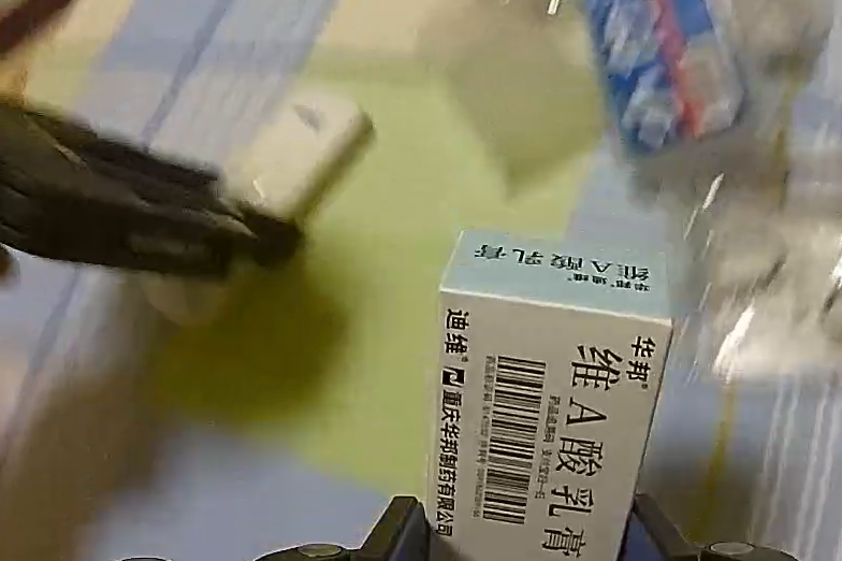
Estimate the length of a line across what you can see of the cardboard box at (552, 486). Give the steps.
Physical size ≈ 3.0 cm
Opposite edges: (429, 474), (632, 495)
Size in pixels = √((632 − 429)² + (495 − 474)²) = 204 px
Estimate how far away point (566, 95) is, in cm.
30.3
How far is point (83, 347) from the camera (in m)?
0.307
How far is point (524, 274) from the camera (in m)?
0.106
